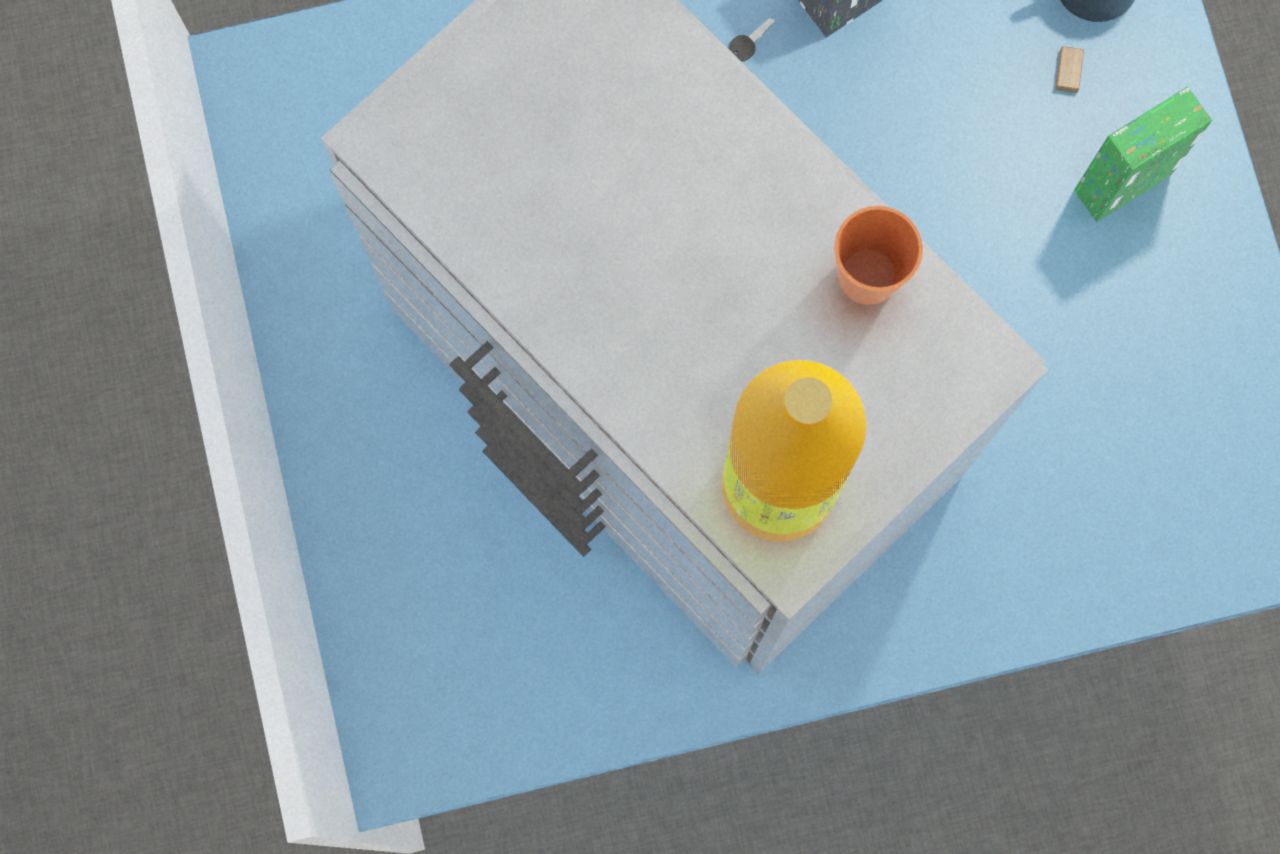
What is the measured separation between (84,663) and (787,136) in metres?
1.415

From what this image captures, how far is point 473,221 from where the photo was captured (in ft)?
5.784

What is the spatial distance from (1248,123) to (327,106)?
1295mm

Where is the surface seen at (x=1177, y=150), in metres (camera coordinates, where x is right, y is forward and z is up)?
(0.509, 2.139, 0.262)

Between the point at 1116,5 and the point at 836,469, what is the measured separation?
3.162ft

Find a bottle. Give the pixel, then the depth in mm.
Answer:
[791,449], 1454 mm

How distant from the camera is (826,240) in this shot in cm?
175.9

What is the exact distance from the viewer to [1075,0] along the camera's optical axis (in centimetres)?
227.1

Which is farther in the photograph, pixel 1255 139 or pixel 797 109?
pixel 1255 139

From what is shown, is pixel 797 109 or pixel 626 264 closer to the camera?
pixel 626 264

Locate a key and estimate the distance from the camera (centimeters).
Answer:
[747,42], 229.1 centimeters

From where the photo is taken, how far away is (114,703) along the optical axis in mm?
2804

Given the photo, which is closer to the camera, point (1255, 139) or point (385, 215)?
point (385, 215)

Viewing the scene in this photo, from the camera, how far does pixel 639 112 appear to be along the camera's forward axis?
1.780 m

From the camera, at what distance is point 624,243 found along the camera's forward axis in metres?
1.759

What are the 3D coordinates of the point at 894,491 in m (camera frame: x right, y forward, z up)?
(0.194, 1.721, -0.049)

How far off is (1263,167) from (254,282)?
139.1 centimetres

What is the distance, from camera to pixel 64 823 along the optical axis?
277.5 centimetres

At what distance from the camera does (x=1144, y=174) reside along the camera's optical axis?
7.067 ft
